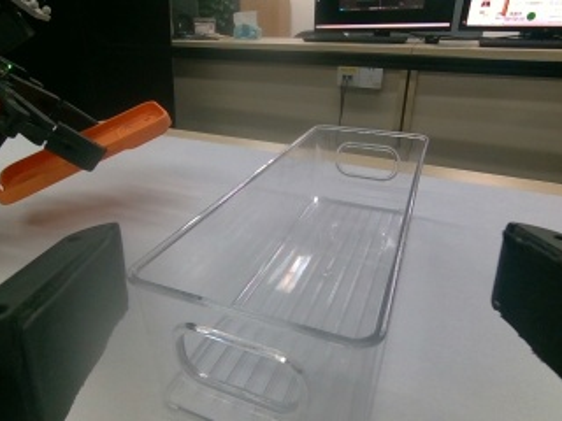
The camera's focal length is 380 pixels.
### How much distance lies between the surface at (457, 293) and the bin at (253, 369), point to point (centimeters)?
14.3

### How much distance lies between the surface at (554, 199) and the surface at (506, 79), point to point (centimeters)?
115.9

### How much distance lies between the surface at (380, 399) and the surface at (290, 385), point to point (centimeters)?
4.4

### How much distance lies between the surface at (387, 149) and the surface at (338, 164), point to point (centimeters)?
4.7

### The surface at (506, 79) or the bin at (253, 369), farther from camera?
surface at (506, 79)

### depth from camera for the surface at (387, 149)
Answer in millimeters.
338

